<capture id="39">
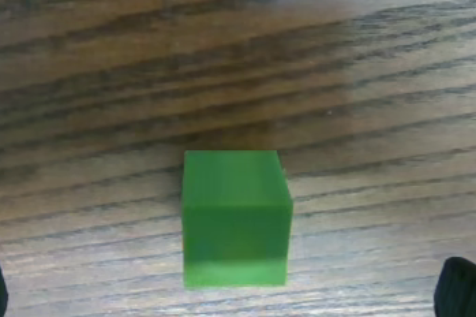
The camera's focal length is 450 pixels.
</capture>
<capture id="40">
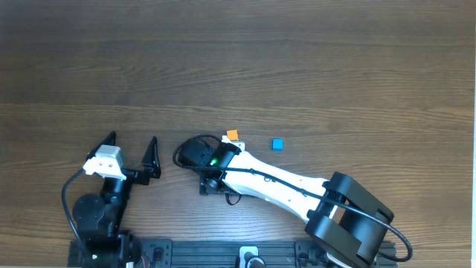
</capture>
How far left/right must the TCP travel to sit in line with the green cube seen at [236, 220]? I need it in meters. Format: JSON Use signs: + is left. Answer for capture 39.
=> {"left_m": -0.003}
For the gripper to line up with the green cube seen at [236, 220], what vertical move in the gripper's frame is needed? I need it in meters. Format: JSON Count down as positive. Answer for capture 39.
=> {"down_m": -0.008}
